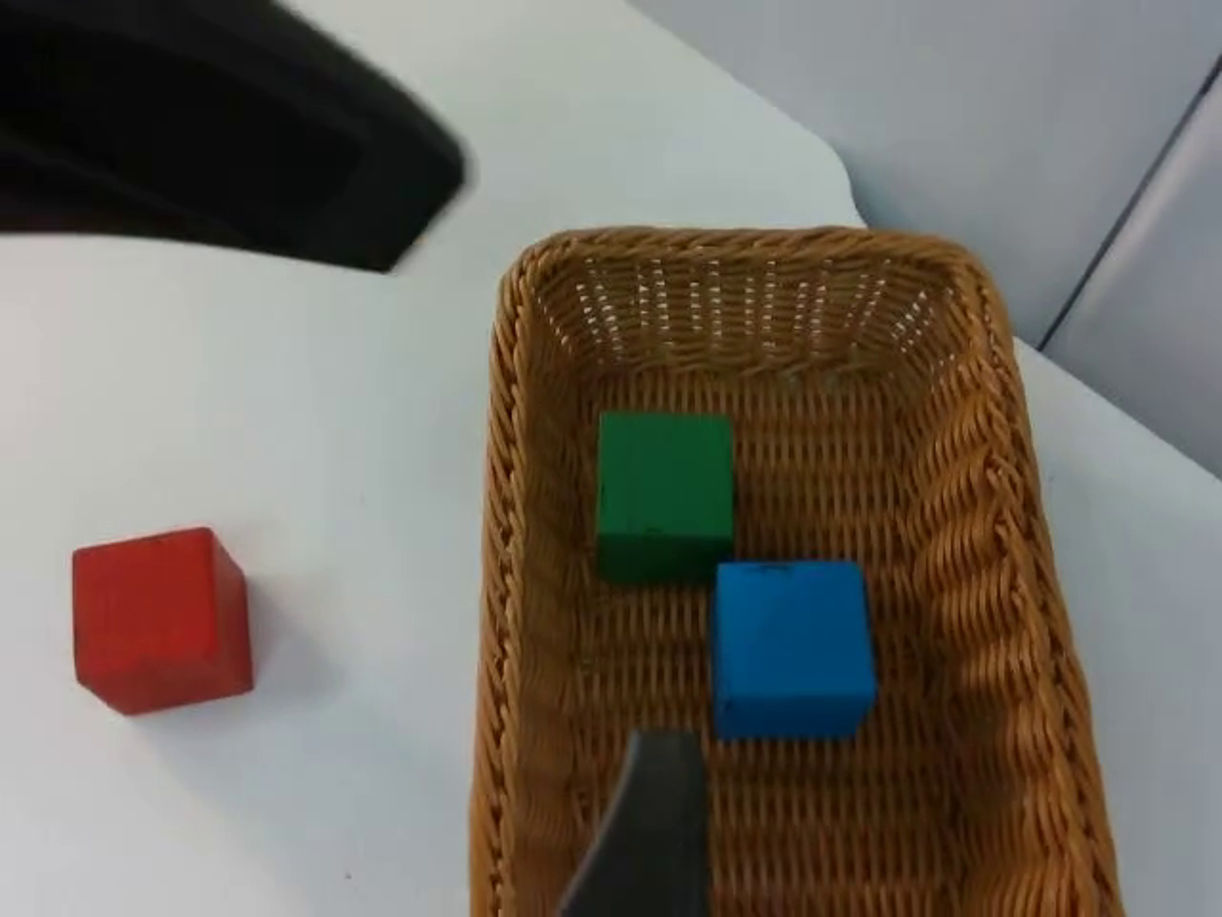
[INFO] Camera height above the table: 43.6 centimetres
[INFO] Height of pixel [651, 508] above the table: 6.2 centimetres
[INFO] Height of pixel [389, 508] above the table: 0.0 centimetres
